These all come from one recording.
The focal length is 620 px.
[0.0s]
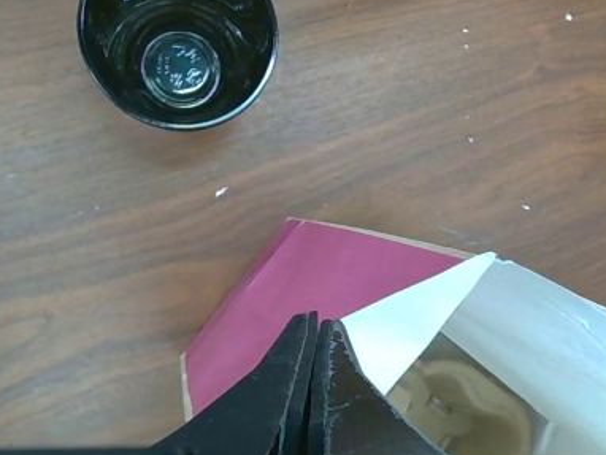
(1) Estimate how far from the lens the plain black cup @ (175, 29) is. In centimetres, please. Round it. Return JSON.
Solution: {"answer_cm": 37}
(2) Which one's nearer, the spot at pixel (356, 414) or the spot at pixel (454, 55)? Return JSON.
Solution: {"answer": "spot at pixel (356, 414)"}
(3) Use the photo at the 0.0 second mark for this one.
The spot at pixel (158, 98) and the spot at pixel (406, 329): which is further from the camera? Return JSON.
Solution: {"answer": "spot at pixel (158, 98)"}
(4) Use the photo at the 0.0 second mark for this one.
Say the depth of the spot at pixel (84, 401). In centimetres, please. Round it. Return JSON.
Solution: {"answer_cm": 38}
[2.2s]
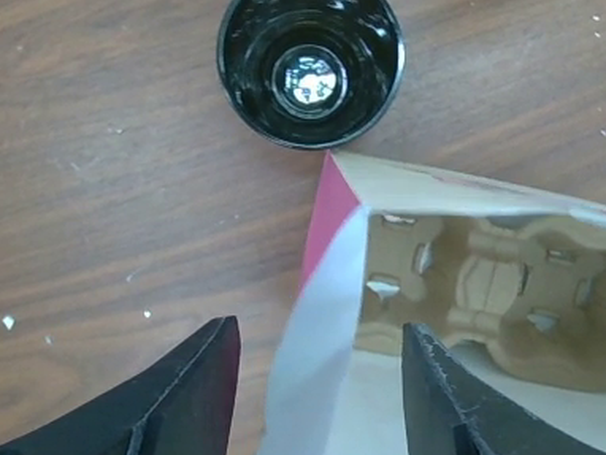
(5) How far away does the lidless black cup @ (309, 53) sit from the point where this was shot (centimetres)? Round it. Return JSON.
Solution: {"answer_cm": 38}
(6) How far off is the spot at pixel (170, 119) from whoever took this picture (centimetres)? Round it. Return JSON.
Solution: {"answer_cm": 40}
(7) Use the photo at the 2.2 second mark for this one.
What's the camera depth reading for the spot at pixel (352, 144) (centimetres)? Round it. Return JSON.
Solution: {"answer_cm": 40}
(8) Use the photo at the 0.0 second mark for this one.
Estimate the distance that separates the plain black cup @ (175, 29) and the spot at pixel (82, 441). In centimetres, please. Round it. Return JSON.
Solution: {"answer_cm": 25}
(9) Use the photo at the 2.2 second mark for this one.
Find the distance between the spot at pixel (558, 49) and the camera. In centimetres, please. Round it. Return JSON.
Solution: {"answer_cm": 39}
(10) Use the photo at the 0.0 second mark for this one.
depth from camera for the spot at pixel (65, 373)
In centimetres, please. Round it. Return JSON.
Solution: {"answer_cm": 38}
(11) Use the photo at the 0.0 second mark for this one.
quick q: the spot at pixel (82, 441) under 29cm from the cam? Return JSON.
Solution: {"answer": false}
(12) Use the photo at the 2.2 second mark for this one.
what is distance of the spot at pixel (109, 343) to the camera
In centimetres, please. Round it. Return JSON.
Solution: {"answer_cm": 41}
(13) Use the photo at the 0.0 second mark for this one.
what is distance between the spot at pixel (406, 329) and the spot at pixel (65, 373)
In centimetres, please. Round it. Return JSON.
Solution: {"answer_cm": 30}
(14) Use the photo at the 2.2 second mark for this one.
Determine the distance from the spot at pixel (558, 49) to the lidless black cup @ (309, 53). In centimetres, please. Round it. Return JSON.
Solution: {"answer_cm": 16}
